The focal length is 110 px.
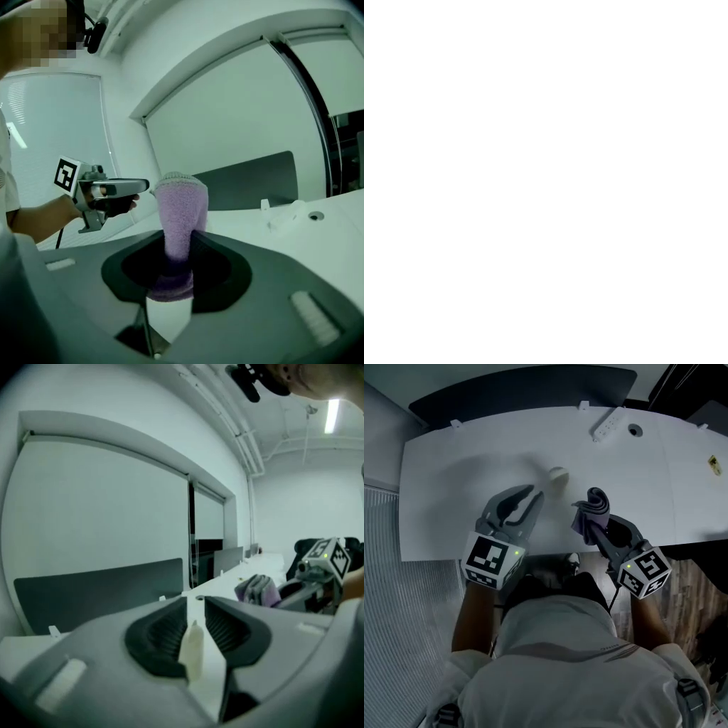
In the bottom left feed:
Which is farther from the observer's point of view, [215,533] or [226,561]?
[215,533]

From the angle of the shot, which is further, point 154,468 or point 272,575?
point 272,575

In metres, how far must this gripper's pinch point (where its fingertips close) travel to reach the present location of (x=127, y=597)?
0.465

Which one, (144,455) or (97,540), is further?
(144,455)

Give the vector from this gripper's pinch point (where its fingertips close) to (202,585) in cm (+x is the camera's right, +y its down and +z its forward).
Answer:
(13.9, 25.8, 69.4)

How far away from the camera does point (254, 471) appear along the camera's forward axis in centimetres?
193.2

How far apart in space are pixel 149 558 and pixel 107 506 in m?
0.416

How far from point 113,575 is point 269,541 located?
2.876m

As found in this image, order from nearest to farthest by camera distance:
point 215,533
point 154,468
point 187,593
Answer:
point 187,593 < point 154,468 < point 215,533

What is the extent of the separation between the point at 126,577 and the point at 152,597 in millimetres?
181

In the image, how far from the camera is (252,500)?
6.923ft

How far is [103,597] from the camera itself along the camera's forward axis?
37.2 cm

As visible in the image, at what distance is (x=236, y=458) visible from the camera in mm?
1670

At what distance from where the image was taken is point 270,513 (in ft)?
6.576

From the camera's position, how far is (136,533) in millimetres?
655

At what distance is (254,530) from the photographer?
2149 millimetres

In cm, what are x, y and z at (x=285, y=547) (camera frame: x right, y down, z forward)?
(231.2, 4.7, 180.4)

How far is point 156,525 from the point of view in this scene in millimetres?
752

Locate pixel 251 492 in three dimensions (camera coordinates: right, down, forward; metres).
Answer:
(1.620, -1.281, 2.083)

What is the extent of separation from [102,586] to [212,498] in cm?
143.9

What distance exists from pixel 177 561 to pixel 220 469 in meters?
1.259

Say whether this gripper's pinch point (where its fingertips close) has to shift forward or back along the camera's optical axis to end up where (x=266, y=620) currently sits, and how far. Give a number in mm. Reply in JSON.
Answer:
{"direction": "back", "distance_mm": 68}

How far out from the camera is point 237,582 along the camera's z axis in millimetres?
793

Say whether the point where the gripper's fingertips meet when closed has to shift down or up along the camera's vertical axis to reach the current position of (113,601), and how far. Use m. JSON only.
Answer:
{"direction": "down", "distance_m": 0.185}

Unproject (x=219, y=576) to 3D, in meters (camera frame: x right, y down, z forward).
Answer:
(0.356, 0.294, 0.953)

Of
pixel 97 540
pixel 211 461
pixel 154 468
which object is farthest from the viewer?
pixel 211 461

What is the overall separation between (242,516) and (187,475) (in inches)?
45.03
